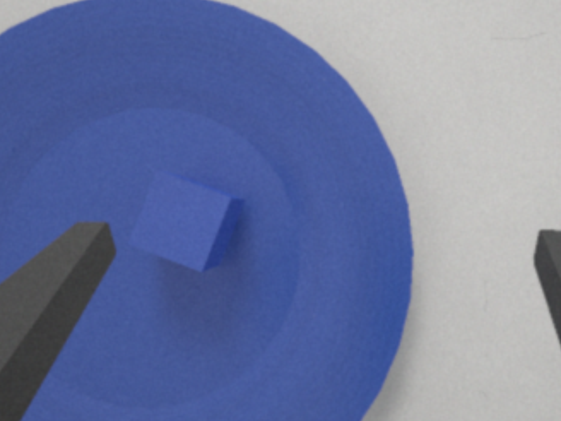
Prompt: What forward distance along the tool axis separates the fingertips from the plate near (x=159, y=339)?
Response: Roughly 7.7cm.

Prompt: So is the plate near (x=159, y=339) left of the fingers, or right of them?
Response: Left.

Prompt: In the robot's wrist image, does the tool tip move up or down to aim at the plate near (x=159, y=339)?
Response: Down.

